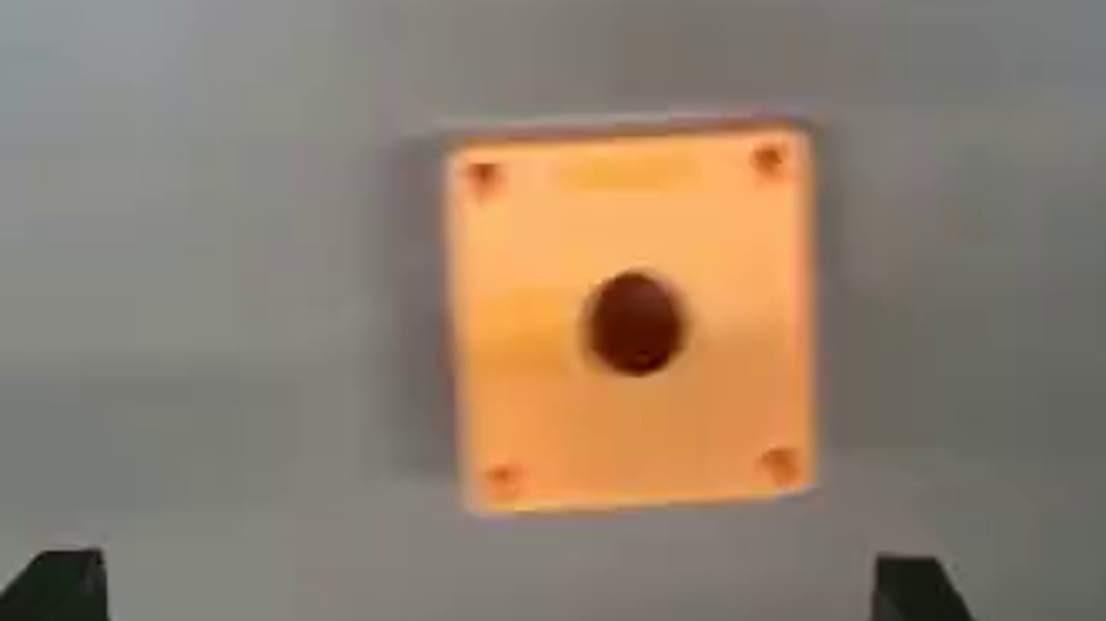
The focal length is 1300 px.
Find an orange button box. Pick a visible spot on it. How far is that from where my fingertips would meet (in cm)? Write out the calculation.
Where the fingertips would meet: at (498, 575), depth ≈ 15.6 cm
Orange button box: at (629, 322), depth ≈ 26.5 cm
Ahead = object depth − fingertip depth = 26.5 − 15.6 = 10.9 cm
Right of the fingertips ≈ 2.1 cm
Down from the fingertips ≈ -1.7 cm
Total distance = √(ahead² + right² + down²) = √(10.9² + 2.1² + (-1.7)²) = 11.2 cm
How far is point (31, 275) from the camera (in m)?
0.29
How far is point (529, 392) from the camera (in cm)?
26.4
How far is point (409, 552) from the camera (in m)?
0.30
